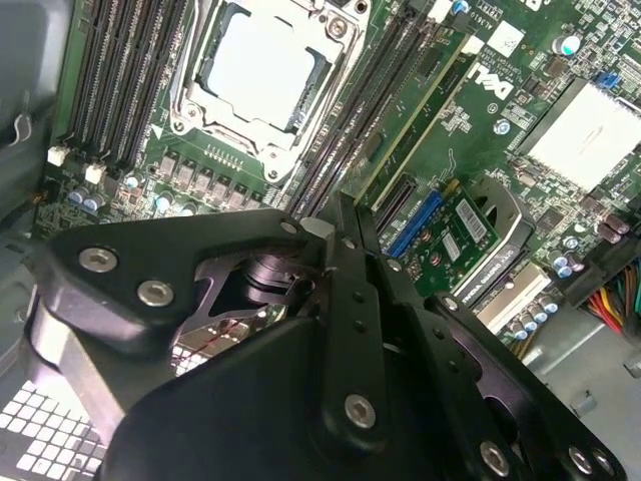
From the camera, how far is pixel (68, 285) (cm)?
Its depth is about 6.6 cm.
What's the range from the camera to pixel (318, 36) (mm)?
The depth is 183 mm.
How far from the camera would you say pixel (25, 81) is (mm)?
Estimated at 188 mm.
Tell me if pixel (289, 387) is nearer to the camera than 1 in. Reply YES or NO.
NO
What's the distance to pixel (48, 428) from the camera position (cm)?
About 17.8 cm.
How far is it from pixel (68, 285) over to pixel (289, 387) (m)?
Looks like 0.042 m.
